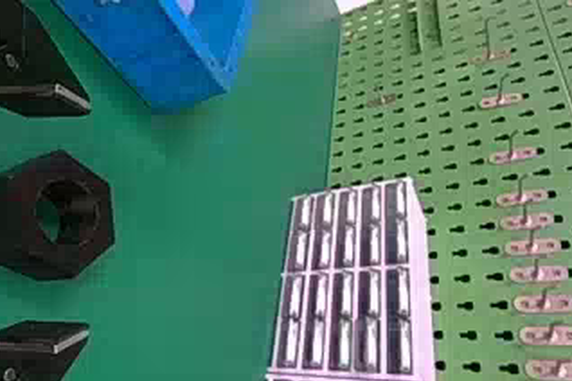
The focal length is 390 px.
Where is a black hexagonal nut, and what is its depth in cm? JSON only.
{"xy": [13, 214], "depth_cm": 25.3}
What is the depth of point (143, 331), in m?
0.40
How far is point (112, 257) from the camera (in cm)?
37.6
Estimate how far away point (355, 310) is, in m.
0.58
